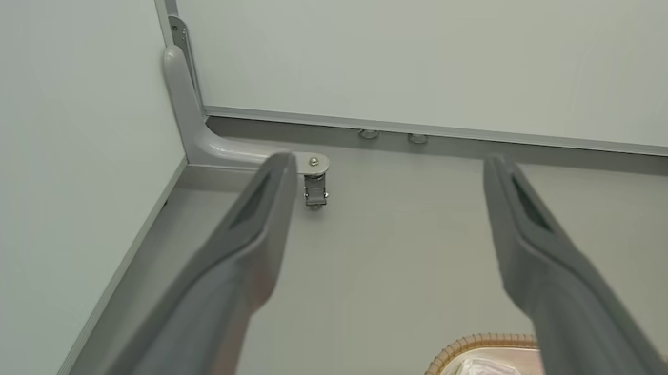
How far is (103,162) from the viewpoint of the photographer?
0.500 meters

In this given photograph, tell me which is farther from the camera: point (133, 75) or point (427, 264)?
point (427, 264)

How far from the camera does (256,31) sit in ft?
2.251

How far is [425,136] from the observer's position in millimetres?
863

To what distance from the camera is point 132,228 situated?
22.78 inches

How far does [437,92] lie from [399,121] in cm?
8.2

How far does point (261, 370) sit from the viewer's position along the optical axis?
0.563m

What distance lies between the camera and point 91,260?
503 mm

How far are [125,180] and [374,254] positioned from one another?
0.337 meters

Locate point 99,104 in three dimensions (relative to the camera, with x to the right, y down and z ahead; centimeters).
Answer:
(-23.2, -8.4, 47.8)

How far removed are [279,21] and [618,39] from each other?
1.618 ft

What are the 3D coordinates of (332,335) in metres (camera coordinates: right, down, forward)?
(0.000, 0.180, 0.591)

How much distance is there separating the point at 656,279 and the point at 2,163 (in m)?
0.781

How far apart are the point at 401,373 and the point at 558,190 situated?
1.405ft

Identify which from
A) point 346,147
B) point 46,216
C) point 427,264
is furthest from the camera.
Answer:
point 346,147

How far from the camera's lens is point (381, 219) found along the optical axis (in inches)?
28.54

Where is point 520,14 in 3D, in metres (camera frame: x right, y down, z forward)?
(0.263, -0.243, 0.617)

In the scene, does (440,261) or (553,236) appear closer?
(553,236)

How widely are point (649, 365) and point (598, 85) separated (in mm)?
741

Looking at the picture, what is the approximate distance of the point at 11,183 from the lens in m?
0.380

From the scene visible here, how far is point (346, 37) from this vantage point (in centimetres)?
67.5

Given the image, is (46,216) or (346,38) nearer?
(46,216)

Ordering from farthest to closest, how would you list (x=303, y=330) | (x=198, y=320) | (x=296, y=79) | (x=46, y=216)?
1. (x=296, y=79)
2. (x=303, y=330)
3. (x=46, y=216)
4. (x=198, y=320)
